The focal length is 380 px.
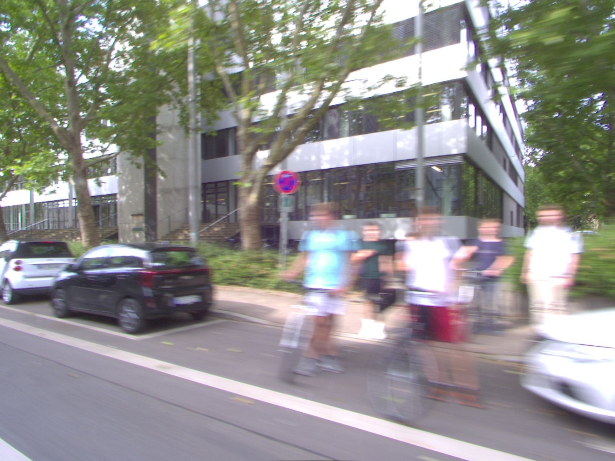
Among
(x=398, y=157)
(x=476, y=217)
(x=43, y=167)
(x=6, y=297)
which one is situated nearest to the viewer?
(x=6, y=297)

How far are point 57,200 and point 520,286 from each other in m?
49.1

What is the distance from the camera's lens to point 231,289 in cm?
1035

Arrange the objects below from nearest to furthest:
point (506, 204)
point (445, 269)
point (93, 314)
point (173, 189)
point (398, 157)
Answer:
point (445, 269)
point (93, 314)
point (398, 157)
point (173, 189)
point (506, 204)

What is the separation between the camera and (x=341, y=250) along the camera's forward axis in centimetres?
444

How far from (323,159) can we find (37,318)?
60.9ft

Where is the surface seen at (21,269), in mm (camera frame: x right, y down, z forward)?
(-6896, 898, 9210)

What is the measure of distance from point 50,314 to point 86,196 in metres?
9.23

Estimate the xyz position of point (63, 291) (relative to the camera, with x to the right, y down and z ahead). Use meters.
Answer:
(-4.83, 1.17, 7.55)

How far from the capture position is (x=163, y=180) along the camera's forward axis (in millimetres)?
24972

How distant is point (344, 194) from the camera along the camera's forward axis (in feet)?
107

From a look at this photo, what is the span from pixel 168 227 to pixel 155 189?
8.88 ft

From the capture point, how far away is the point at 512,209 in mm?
41692

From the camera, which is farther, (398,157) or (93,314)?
(398,157)

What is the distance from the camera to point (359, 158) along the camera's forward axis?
22.4 metres

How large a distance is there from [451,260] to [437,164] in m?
17.6

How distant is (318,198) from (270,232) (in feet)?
13.4

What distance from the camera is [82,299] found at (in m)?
7.03

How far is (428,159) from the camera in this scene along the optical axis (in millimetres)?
20358

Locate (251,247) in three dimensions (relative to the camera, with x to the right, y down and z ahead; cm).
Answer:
(-164, 47, 1111)

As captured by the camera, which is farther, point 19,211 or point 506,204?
point 19,211

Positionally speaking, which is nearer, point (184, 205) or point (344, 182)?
point (184, 205)

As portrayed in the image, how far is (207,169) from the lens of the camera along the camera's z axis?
2952 cm
